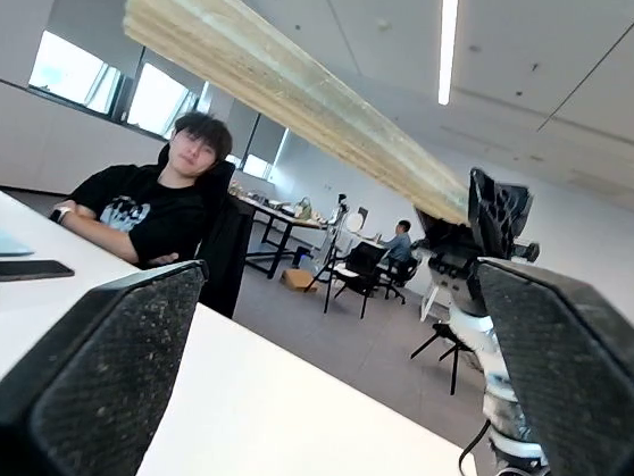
farther from lens, point [478, 215] or point [140, 200]:
point [140, 200]
point [195, 140] distance from viewpoint (millimetres):
1100
point [135, 349] range from camera (millimetres):
67
d(point [195, 140], point [135, 349]) (millimetres):
1136
Euclidean distance point [140, 200] to point [169, 312] (millimetres):
1134
depth at point [126, 473] (millimetres):
64
